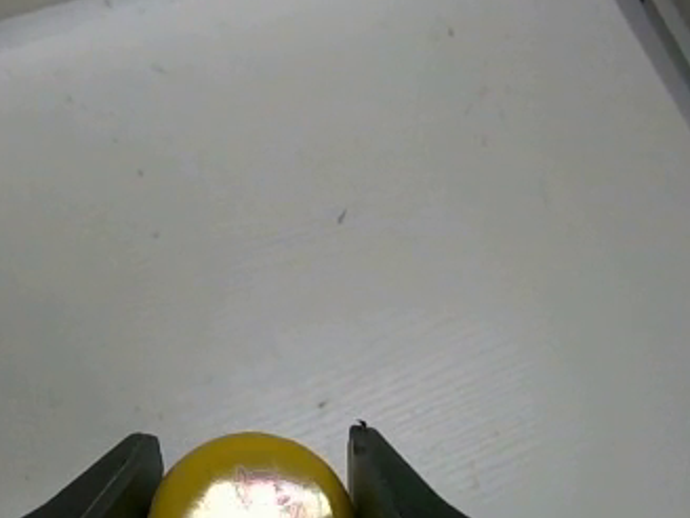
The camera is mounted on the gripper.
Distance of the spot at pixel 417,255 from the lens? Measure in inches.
15.5
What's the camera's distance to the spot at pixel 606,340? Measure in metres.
0.390
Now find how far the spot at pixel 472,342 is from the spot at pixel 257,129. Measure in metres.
0.144
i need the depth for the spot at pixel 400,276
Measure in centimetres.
38.7
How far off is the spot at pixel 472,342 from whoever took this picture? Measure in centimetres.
38.0
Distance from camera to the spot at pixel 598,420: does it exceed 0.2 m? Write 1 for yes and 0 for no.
1
